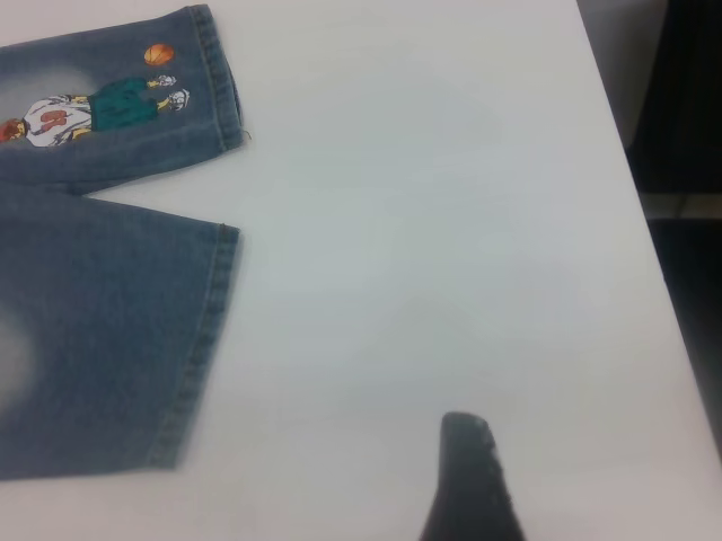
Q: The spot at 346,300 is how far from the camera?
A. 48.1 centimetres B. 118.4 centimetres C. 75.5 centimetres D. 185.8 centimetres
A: A
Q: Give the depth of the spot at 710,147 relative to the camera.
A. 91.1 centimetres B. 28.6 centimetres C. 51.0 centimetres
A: A
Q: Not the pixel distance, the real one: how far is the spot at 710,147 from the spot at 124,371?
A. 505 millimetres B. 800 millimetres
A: B
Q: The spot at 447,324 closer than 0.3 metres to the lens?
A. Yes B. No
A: B
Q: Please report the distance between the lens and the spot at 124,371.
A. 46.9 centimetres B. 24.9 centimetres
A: A
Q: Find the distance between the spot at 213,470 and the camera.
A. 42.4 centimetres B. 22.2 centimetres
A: A
